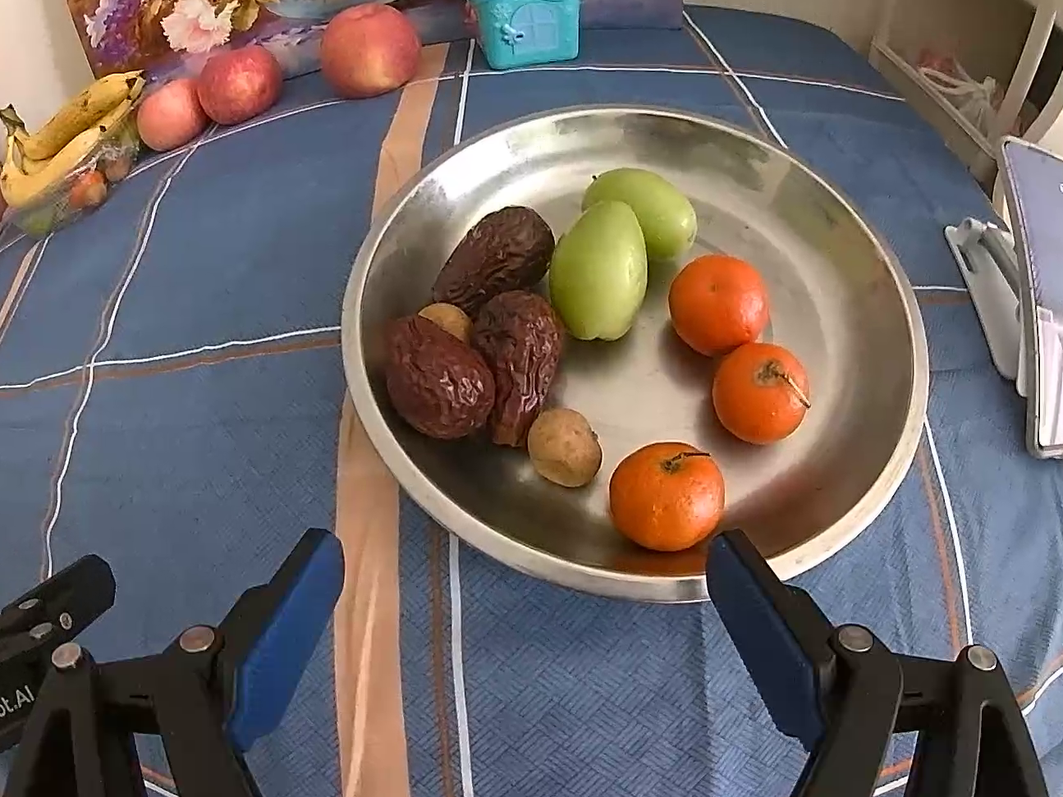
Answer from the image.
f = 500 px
<question>Before I do anything, I need to know how wide the green mango-like fruit at (598, 262) is. (in centimeters) Answer in a sentence.</question>
<answer>Measured across, the green mango-like fruit at (598, 262) comes to 3.5 cm.</answer>
<question>distance camera the green mango-like fruit at (598, 262)
(in centimeters) Answer in a sentence.</question>
<answer>Seen from the camera, the green mango-like fruit at (598, 262) lies at a depth of 17.1 cm.</answer>
<question>distance camera the metal bowl
(in centimeters) Answer in a sentence.</question>
<answer>Measured from the camera, the metal bowl is 15.3 cm away.</answer>
<question>Could you estimate how far the orange at (667, 492) is from the camera in centimeters? Answer in a sentence.</question>
<answer>The orange at (667, 492) has a depth from the camera of 14.0 cm.</answer>
